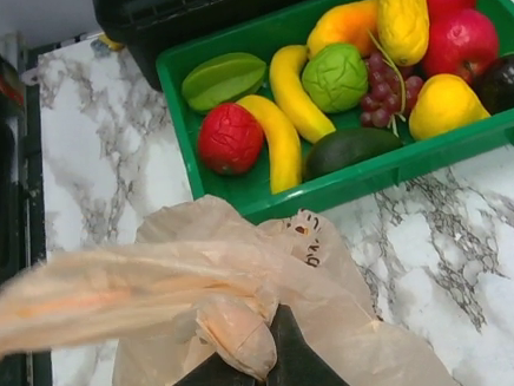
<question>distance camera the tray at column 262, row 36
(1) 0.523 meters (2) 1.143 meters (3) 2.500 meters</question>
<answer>1</answer>
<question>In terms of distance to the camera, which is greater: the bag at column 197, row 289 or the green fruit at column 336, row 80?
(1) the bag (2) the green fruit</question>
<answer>2</answer>
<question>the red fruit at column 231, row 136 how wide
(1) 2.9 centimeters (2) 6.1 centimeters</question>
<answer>2</answer>
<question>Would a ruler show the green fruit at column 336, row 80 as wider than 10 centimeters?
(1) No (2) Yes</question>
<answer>1</answer>
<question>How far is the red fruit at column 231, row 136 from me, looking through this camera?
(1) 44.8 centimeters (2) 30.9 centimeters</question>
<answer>1</answer>
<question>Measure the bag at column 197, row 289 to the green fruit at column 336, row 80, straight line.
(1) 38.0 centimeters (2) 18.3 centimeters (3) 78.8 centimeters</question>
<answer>1</answer>
